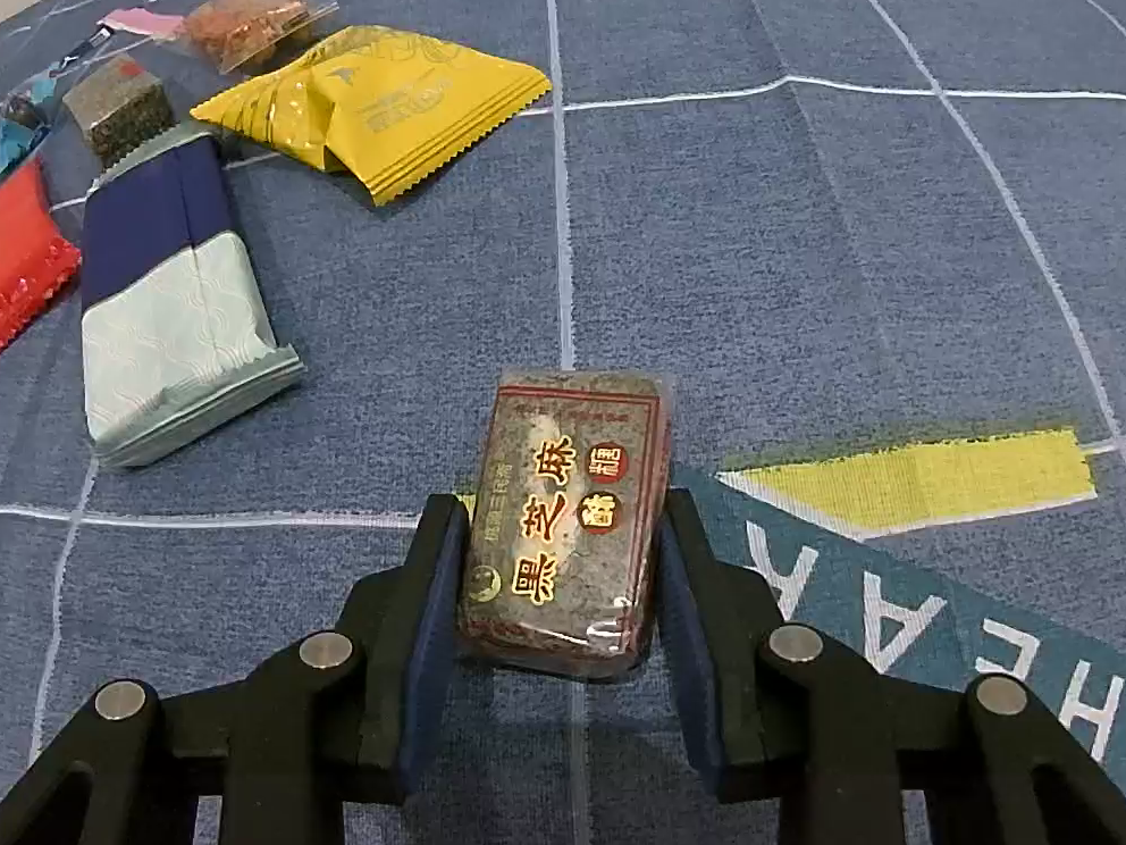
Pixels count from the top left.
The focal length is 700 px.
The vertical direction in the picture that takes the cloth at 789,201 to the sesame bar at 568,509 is down.
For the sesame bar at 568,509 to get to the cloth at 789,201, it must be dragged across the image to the right.
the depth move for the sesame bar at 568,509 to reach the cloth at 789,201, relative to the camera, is farther
